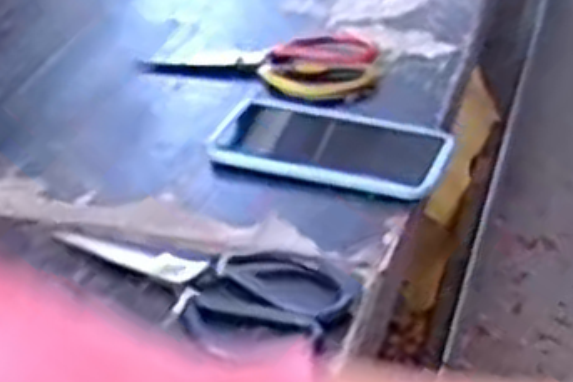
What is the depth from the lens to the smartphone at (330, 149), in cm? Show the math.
Edges: (218, 127), (444, 170)
True size across the line of sight: about 17.1 cm
Apparent size = sqrt((444 - 218)^2 + (170 - 127)^2) = 230 px
Focal length: about 1160 px
Depth = focal length * true size / apparent size = 1160 * 17.1 / 230 = 86.2 cm
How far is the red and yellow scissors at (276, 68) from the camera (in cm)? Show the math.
Edges: (150, 73), (374, 42)
True size across the line of sight: about 18.6 cm
Apparent size = sqrt((374 - 150)^2 + (73 - 42)^2) = 226 px
Depth = focal length * true size / apparent size = 1160 * 18.6 / 226 = 95.5 cm
